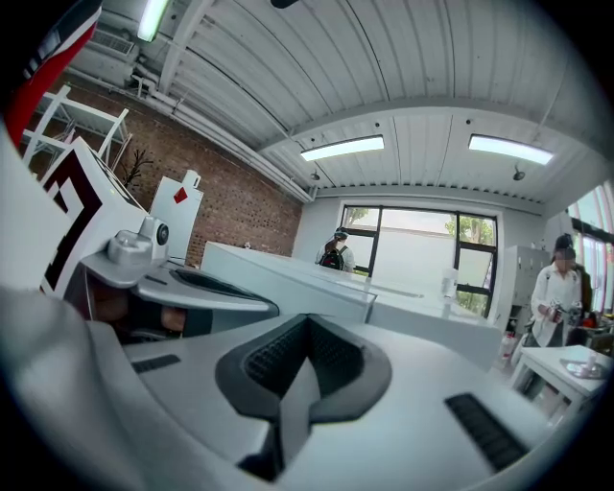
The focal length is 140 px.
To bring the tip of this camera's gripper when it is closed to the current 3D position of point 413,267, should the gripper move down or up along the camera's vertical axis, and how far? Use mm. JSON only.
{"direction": "down", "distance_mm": 451}

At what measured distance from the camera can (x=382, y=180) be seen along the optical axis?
2.687m

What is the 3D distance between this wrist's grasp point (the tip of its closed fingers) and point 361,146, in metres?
2.019

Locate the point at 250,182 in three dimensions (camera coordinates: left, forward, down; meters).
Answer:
(1.106, 2.642, -1.173)

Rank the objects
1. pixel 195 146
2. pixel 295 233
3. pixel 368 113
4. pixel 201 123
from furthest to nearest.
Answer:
1. pixel 295 233
2. pixel 195 146
3. pixel 201 123
4. pixel 368 113

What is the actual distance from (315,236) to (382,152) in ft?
7.648

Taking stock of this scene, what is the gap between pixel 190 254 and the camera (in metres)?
1.934

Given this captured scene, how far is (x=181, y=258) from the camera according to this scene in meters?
1.418

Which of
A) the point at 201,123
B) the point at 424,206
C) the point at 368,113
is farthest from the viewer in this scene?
the point at 424,206

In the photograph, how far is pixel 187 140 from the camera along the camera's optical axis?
1555 mm

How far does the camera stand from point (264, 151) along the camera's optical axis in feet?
7.514

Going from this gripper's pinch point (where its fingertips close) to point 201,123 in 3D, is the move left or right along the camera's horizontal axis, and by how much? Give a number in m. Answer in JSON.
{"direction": "left", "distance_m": 1.473}

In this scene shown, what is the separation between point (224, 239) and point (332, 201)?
2603 millimetres

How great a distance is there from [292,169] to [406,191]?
247.6 cm

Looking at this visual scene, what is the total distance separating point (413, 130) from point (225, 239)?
3369 mm

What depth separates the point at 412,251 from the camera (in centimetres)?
259.2

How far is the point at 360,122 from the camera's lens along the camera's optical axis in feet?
4.430

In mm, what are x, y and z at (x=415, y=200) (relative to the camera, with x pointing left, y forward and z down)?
(-2216, 2493, -840)

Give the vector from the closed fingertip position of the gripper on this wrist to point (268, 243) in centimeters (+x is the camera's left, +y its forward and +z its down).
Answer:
(88.0, 313.7, -3.0)

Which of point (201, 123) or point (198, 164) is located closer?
point (201, 123)

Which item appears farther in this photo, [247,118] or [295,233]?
[295,233]

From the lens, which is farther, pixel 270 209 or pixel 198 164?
pixel 270 209

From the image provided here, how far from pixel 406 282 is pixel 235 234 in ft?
11.409

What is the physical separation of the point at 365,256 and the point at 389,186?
1616 mm

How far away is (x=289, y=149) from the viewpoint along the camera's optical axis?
7.803 feet

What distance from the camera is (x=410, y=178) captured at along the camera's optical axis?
7.599 ft

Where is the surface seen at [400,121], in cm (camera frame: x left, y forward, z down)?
(-116.8, 130.8, -151.1)
